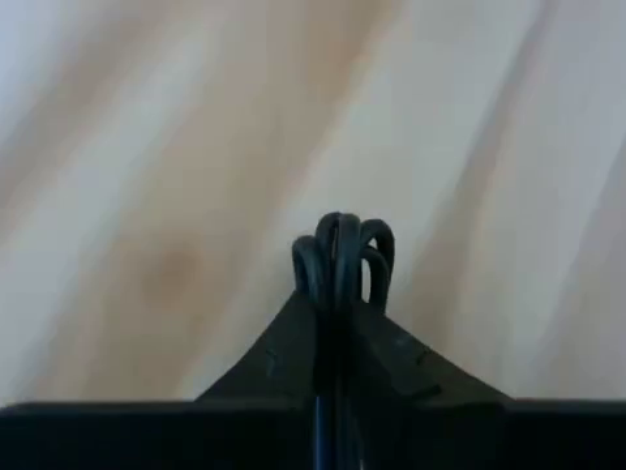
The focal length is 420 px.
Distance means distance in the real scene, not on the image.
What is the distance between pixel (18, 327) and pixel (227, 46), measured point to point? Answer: Looks like 9.7 cm.
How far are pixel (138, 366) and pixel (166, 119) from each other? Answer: My estimate is 6.9 cm.
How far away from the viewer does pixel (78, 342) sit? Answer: Its depth is about 10.6 cm.
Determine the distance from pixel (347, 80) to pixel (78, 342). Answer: Roughly 10.8 cm.
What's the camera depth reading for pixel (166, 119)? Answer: The camera is 11.8 cm from pixel (166, 119).
